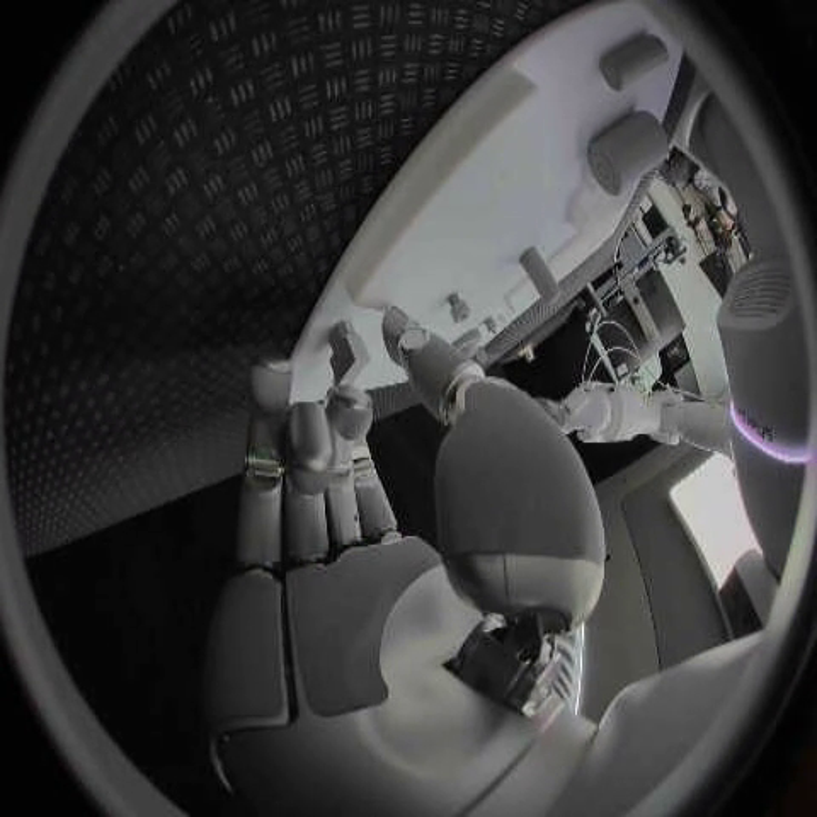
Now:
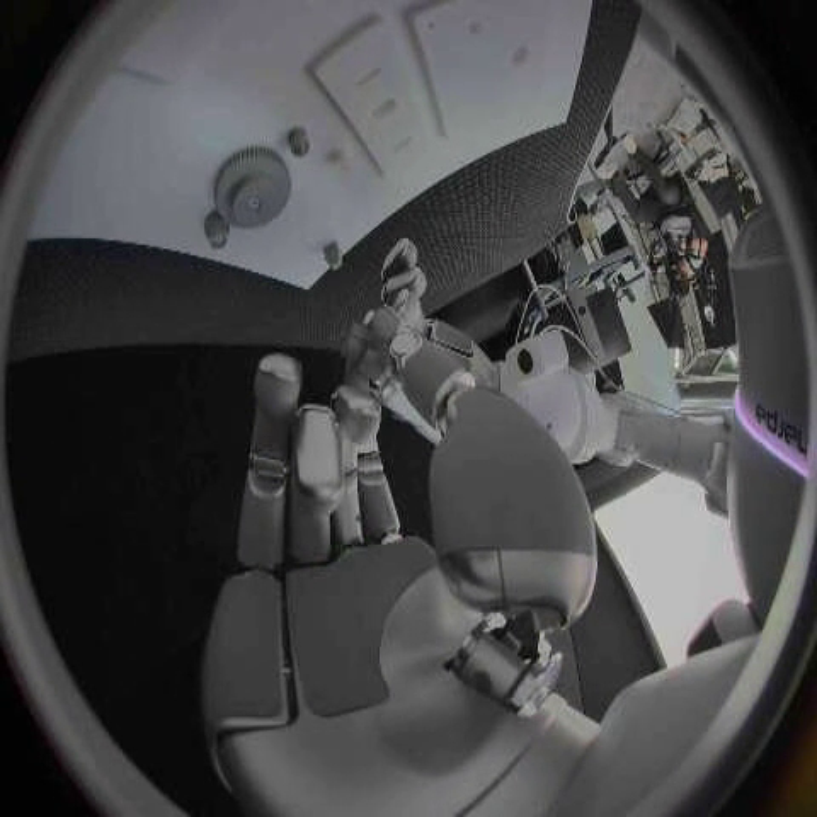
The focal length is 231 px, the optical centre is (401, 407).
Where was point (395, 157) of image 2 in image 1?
[524, 304]
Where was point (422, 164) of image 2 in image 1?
[534, 297]
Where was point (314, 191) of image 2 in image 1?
[482, 332]
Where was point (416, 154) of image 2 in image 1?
[533, 297]
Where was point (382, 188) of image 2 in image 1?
[512, 315]
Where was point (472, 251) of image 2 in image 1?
[549, 307]
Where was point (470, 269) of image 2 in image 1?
[546, 314]
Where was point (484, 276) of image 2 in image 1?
[554, 311]
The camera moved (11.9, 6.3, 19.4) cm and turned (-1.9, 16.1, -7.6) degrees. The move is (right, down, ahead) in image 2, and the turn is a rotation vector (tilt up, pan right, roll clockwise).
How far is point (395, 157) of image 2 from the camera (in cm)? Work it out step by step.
In image 1: (524, 304)
Lens distortion: too large to triangulate
Depth ≈ 16.5 cm
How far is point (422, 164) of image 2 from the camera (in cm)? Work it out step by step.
In image 1: (534, 297)
Lens distortion: too large to triangulate
Depth ≈ 18.4 cm
